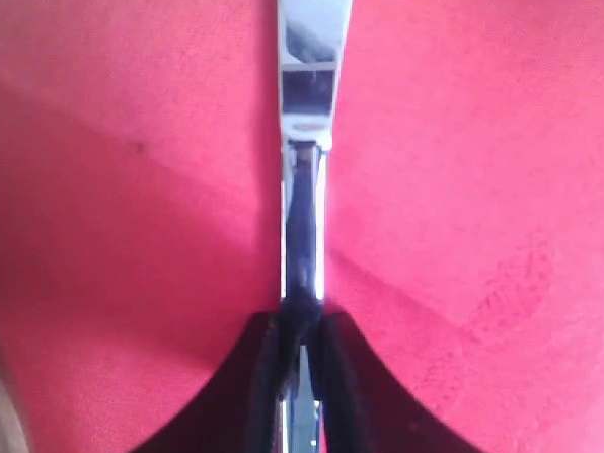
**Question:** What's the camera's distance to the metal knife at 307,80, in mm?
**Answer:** 99

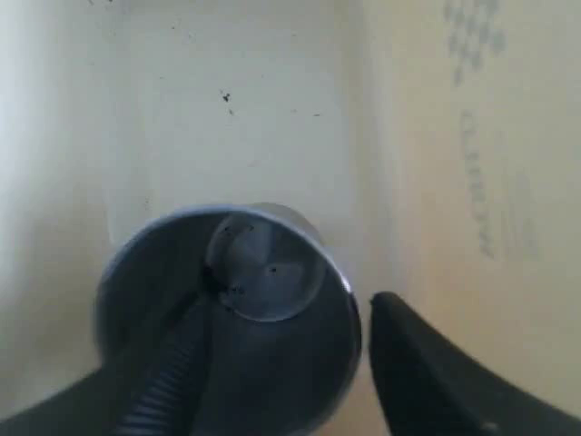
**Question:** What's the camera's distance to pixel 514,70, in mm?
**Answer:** 129

